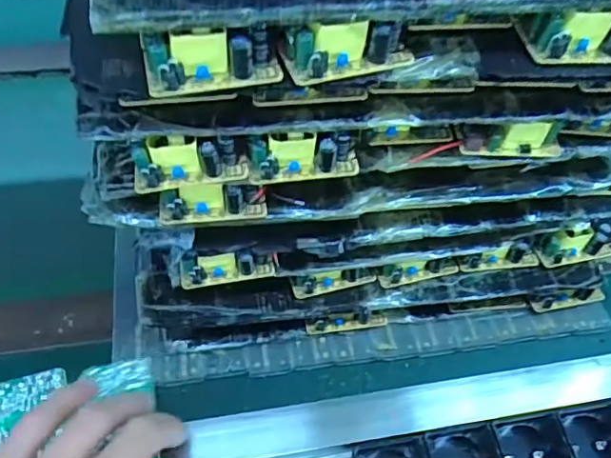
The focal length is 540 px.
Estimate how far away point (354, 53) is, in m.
0.254
